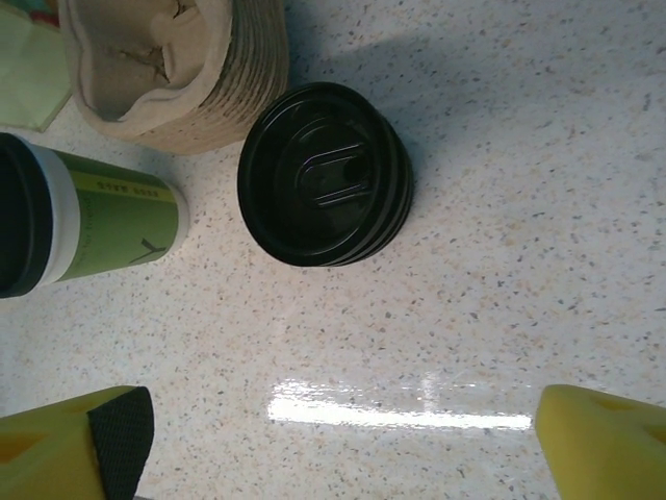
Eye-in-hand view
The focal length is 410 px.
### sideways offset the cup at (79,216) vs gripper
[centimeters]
left by 14.4 cm

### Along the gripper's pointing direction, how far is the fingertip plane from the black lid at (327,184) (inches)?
about 5.5 in

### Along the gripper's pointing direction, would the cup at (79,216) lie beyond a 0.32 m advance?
no

